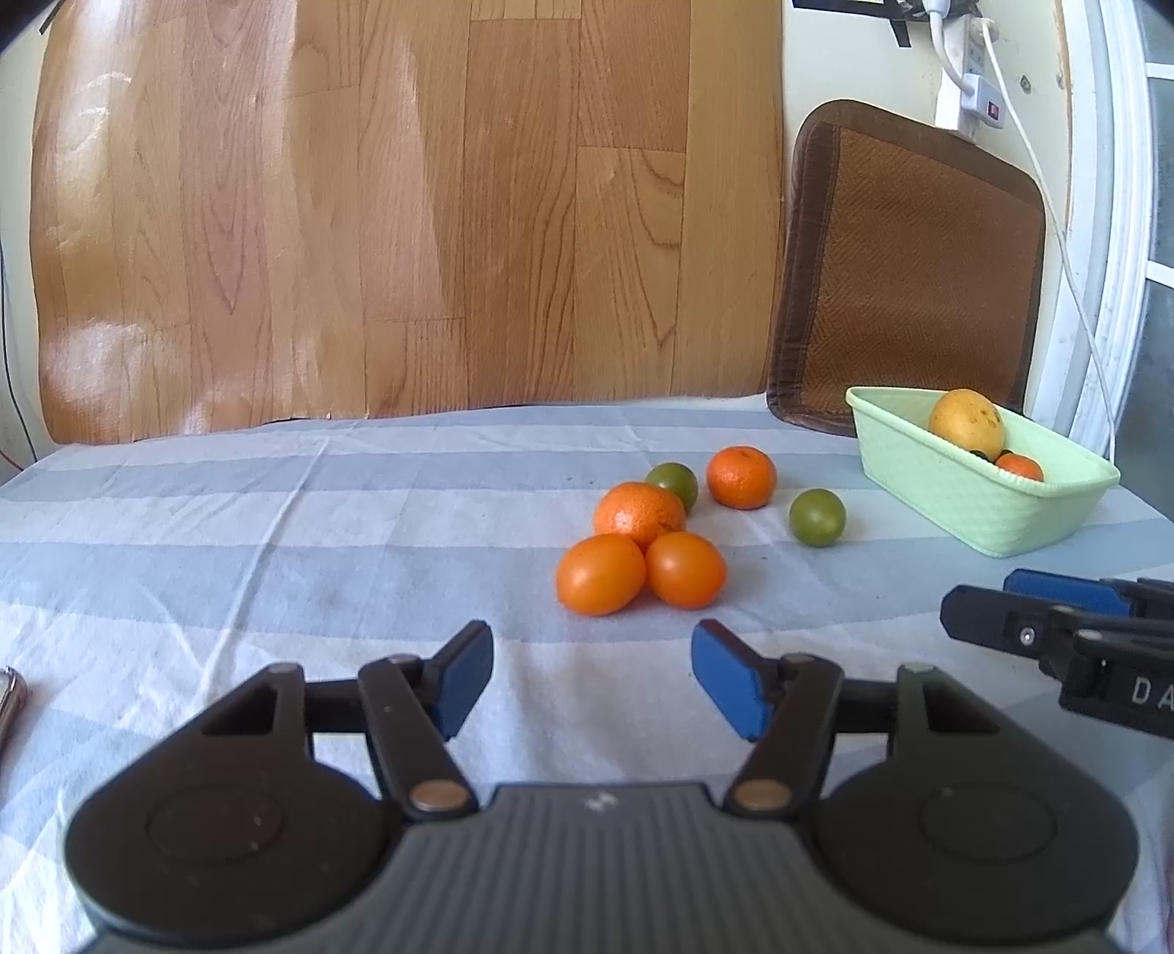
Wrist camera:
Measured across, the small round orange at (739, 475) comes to 3.8 cm.
